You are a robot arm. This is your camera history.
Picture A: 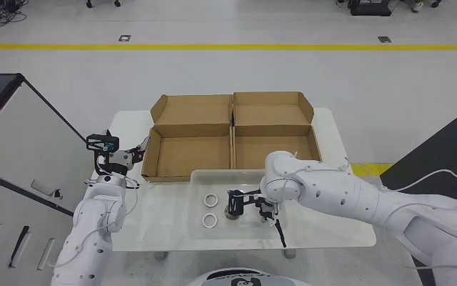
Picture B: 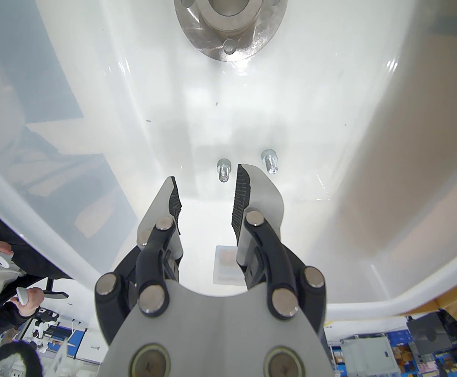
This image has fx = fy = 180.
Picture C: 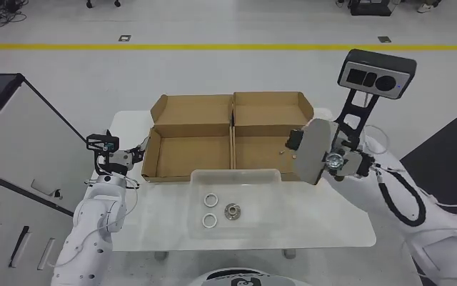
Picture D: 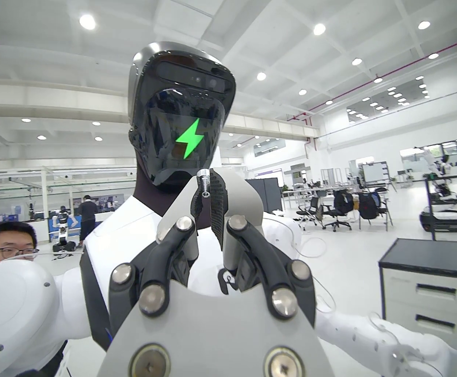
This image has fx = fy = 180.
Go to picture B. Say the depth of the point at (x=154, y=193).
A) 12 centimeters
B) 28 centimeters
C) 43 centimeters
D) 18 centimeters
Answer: D
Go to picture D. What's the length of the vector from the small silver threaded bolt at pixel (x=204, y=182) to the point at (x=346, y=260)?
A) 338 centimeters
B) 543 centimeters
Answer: A
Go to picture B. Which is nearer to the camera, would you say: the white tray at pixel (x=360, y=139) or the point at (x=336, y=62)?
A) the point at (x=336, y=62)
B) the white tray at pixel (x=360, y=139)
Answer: A
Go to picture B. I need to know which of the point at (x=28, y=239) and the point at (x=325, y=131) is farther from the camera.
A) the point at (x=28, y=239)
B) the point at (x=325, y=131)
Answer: B
